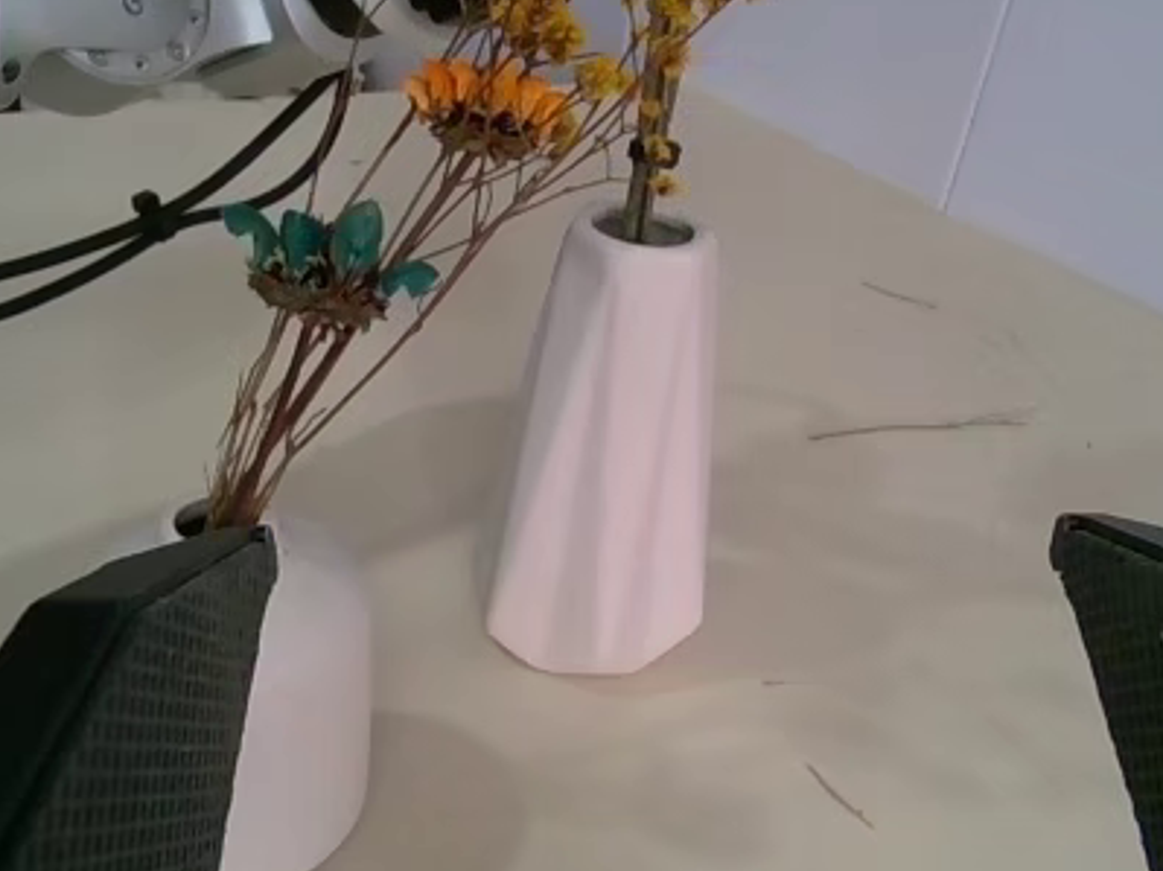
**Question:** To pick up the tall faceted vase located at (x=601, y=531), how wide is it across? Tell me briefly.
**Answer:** About 0.058 m across.

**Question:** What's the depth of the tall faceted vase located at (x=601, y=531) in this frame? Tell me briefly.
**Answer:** The camera is 0.348 m from the tall faceted vase located at (x=601, y=531).

